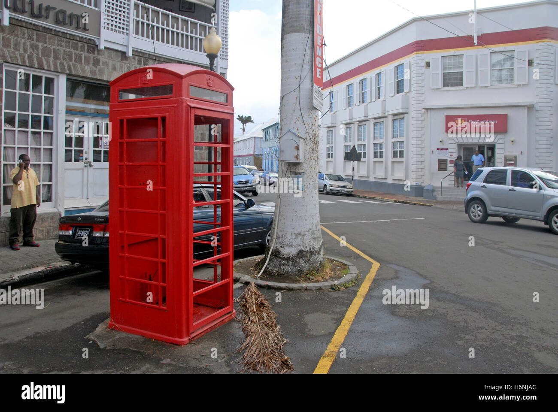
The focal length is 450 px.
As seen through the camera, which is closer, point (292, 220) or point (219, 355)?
point (219, 355)

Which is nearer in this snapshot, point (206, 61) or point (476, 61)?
point (206, 61)

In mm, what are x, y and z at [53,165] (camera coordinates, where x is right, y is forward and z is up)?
(-5274, 10508, 950)

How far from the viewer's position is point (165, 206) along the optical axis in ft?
14.9

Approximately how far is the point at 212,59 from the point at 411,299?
7019 mm

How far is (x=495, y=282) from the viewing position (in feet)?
23.7

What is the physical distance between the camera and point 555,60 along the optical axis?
2336cm

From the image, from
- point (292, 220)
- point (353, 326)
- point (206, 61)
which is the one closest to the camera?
point (353, 326)

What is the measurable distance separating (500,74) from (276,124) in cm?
4173

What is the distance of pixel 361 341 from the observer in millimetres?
4797

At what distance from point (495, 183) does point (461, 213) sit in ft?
13.1

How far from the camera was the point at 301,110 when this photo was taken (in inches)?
277

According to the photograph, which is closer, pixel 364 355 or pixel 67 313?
pixel 364 355

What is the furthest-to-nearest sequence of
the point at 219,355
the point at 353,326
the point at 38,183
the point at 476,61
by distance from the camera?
the point at 476,61, the point at 38,183, the point at 353,326, the point at 219,355

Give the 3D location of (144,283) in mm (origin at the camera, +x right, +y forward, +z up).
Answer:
(-1491, 4953, -851)

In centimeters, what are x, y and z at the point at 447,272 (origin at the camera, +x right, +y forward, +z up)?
(295, 786, -116)

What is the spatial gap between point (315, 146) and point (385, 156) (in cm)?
2372

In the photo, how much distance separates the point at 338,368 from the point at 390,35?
93.7ft

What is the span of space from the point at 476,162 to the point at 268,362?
21897mm

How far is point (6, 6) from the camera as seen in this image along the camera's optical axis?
912 cm

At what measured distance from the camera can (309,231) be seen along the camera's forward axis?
23.4ft

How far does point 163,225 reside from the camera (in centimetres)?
468
